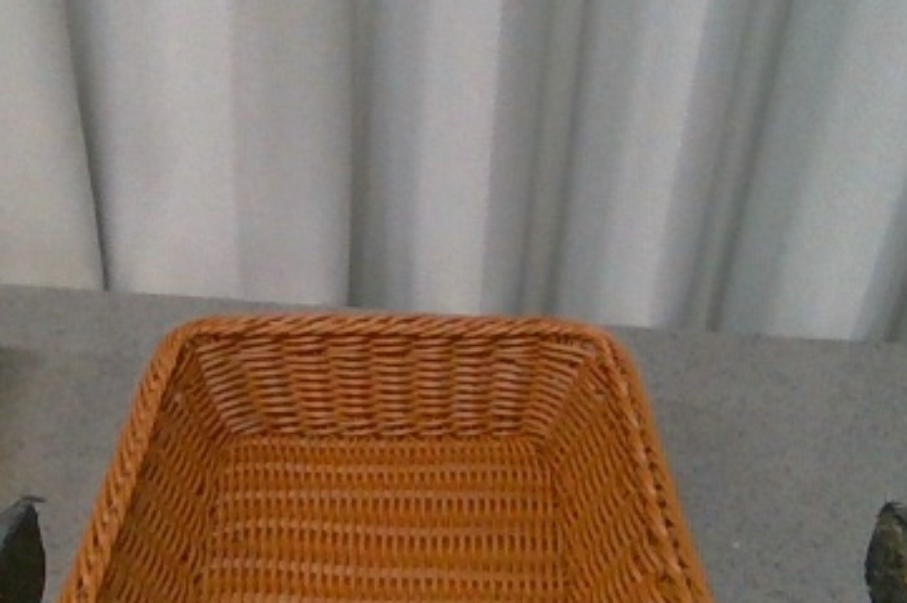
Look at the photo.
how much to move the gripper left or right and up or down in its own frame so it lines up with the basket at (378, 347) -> Right by 0.4 cm / down by 22.0 cm.
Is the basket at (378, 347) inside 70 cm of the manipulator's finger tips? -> Yes.
